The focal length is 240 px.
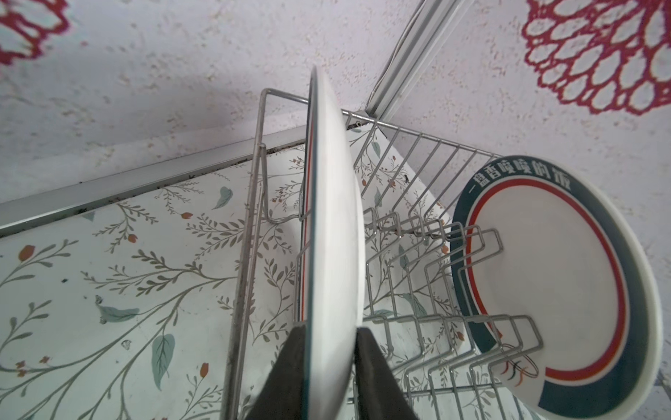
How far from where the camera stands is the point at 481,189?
0.829ft

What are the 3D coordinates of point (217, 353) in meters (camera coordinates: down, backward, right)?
(0.106, -0.195, -0.093)

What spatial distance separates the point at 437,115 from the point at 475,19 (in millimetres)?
127

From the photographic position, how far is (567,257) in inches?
7.17

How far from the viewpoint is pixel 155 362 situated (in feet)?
0.584

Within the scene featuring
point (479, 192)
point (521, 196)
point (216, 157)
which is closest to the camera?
point (521, 196)

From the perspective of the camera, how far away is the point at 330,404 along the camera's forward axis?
2.58 inches

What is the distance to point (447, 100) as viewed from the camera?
392 mm

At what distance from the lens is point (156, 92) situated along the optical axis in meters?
0.216

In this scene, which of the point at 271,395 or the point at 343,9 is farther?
the point at 343,9

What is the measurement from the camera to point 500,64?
12.91 inches

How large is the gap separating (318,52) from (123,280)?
296 millimetres

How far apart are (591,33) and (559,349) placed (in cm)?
30.8

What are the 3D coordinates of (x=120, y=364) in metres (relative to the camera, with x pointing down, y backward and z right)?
(0.101, -0.171, -0.150)

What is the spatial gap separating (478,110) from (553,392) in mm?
325

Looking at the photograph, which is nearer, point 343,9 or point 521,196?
point 521,196

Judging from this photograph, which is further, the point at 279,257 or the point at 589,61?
the point at 589,61

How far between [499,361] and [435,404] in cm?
7.2

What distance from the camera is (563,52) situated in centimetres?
28.3

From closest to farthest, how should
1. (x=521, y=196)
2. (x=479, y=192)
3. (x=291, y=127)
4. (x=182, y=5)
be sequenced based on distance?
(x=182, y=5)
(x=521, y=196)
(x=479, y=192)
(x=291, y=127)

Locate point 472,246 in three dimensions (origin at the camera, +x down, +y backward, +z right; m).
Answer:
(0.037, -0.271, 0.150)

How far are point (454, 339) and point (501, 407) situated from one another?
73 millimetres

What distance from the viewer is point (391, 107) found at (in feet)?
1.483
